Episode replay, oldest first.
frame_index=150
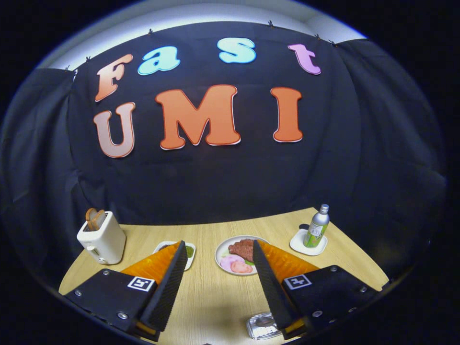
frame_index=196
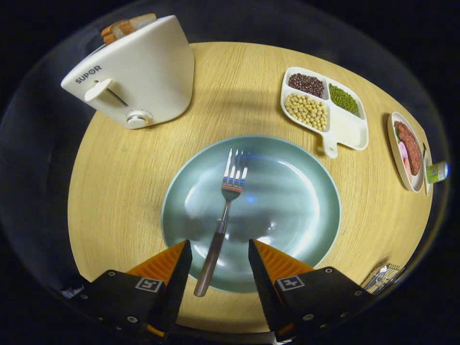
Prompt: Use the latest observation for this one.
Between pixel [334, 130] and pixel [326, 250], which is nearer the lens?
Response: Pixel [326, 250] and pixel [334, 130] differ in depth, and the closer of them is pixel [326, 250].

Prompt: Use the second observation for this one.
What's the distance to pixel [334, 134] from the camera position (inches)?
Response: The depth of pixel [334, 134] is 7.2 inches.

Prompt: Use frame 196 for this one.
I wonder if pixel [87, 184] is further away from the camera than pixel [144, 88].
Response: yep

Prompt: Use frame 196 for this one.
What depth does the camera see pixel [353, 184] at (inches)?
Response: Pixel [353, 184] appears at a camera distance of 7.2 inches.

